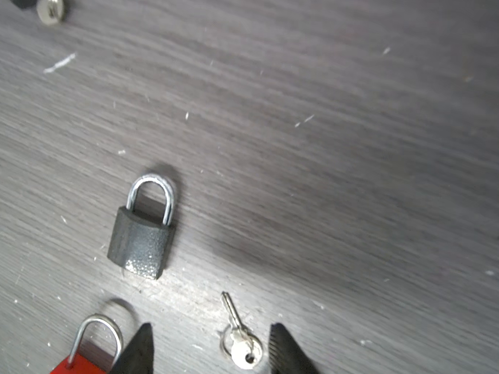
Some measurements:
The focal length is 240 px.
Which direction word would mislead someone about where the silver key at (247, 348) is relative to the padlock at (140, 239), left or right? Format: JSON
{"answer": "left"}
Would it be a mistake to describe the silver key at (247, 348) as being to the left of the padlock in this photo? Format: JSON
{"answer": "yes"}
